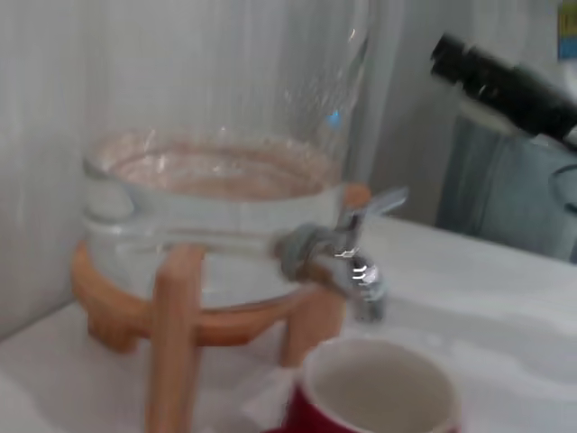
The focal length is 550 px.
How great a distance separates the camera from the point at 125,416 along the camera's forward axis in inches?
13.59

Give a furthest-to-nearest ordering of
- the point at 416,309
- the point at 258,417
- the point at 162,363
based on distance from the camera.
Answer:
the point at 416,309 → the point at 258,417 → the point at 162,363

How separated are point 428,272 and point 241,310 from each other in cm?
35.4

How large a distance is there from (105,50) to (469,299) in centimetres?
39.6

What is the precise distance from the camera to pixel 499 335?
48.8 centimetres

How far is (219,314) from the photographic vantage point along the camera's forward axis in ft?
0.898

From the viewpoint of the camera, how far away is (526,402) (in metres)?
0.405

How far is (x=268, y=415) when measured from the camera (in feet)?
1.180

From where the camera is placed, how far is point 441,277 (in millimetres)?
577

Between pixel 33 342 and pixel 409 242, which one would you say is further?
pixel 409 242

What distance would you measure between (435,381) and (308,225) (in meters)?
0.112

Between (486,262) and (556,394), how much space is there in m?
0.224

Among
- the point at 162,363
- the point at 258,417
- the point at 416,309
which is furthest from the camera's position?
the point at 416,309

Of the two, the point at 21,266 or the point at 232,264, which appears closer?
the point at 232,264

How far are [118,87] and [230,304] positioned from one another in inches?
8.92

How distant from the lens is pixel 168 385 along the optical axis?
0.246 m

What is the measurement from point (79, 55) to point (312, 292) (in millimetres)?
242

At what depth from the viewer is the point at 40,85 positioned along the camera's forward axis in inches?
14.76

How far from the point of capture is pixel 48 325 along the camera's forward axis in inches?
16.57

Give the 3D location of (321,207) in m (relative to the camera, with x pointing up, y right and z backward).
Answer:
(0.006, 0.020, -0.282)

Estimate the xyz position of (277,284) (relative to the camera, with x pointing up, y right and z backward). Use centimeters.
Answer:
(-3.5, -0.3, -28.8)

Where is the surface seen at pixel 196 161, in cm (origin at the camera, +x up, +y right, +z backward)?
(3.4, -5.1, -32.5)

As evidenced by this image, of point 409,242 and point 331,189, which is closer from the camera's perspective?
point 331,189
